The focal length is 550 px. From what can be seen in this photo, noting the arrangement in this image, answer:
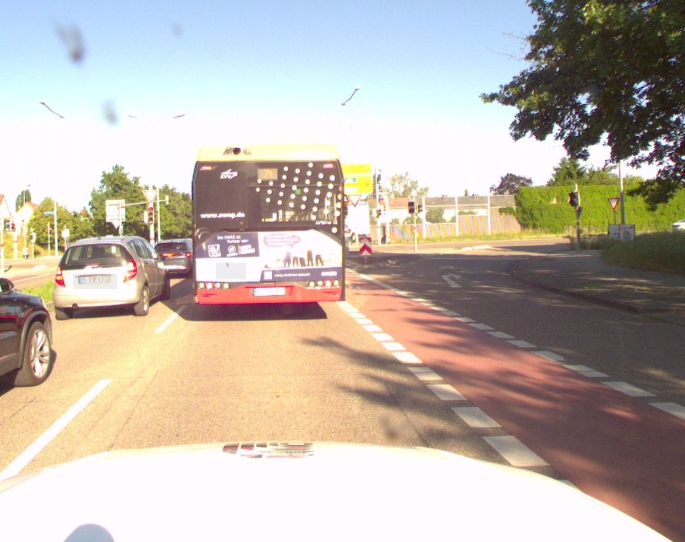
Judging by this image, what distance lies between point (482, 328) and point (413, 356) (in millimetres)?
2488

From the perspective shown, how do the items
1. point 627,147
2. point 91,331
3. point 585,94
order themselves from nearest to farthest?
point 91,331 < point 585,94 < point 627,147

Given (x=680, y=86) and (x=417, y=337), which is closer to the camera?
(x=417, y=337)

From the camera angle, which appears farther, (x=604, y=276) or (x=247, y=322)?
(x=604, y=276)

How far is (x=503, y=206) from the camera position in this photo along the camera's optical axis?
68447 mm

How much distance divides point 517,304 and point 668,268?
23.5 ft

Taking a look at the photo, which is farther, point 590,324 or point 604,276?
point 604,276

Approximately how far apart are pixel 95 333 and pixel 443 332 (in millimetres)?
5477

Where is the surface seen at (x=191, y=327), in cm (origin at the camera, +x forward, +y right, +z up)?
(903, -256, -92)

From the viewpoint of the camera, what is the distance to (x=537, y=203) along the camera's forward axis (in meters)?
68.1

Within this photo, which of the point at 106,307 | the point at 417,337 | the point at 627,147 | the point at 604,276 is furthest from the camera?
the point at 627,147

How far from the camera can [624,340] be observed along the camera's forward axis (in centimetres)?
840

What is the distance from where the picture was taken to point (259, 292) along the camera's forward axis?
9.21 meters

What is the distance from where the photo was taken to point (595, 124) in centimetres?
1632

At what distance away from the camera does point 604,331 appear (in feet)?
29.5

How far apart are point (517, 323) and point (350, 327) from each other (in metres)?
2.76

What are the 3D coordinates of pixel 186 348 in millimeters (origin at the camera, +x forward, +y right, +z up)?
(7406, -2171, -1040)

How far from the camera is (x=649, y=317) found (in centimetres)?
1057

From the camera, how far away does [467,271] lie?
2075 centimetres

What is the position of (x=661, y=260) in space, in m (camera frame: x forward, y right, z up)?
(17.71, 9.02, 0.38)

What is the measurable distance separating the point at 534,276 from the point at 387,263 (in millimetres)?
8940

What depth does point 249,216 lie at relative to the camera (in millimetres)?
8998

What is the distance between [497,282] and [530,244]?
75.2 ft
